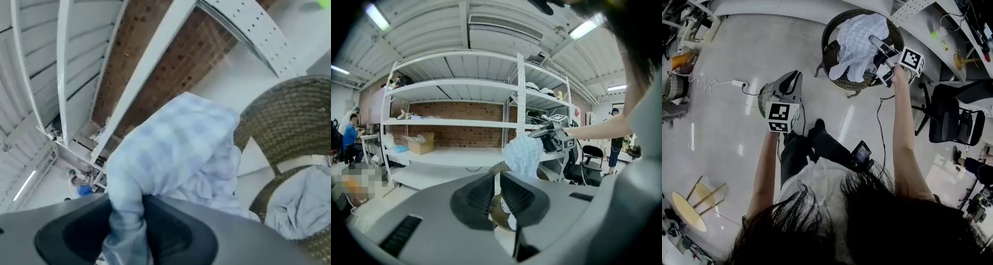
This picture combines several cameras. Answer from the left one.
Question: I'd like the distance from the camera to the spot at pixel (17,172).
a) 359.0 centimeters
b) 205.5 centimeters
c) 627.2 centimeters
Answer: b) 205.5 centimeters

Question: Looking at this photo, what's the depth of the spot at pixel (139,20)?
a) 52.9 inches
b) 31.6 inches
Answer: b) 31.6 inches

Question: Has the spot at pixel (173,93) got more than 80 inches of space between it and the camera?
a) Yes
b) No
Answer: b) No

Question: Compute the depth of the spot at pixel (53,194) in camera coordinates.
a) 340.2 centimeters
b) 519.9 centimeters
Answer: a) 340.2 centimeters

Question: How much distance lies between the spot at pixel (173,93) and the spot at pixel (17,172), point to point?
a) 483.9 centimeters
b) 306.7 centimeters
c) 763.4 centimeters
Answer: a) 483.9 centimeters

